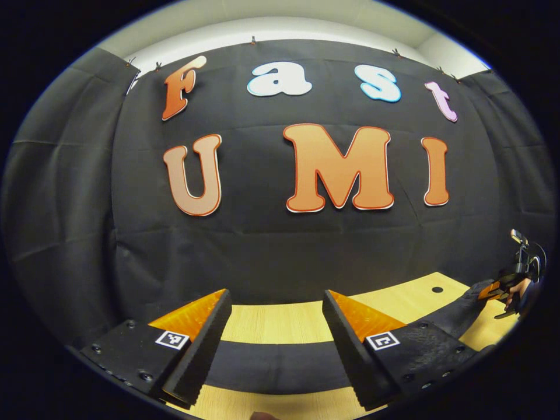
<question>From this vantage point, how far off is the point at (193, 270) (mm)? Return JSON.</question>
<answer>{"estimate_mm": 707}</answer>
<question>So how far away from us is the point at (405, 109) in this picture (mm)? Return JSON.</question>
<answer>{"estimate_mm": 516}</answer>
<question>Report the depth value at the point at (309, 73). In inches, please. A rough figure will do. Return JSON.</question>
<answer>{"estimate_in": 23}</answer>
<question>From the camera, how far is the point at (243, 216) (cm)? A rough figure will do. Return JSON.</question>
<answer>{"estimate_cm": 66}</answer>
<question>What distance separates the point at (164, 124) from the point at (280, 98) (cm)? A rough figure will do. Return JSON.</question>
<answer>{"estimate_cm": 55}</answer>
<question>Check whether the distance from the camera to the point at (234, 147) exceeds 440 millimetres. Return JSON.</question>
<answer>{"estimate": true}</answer>
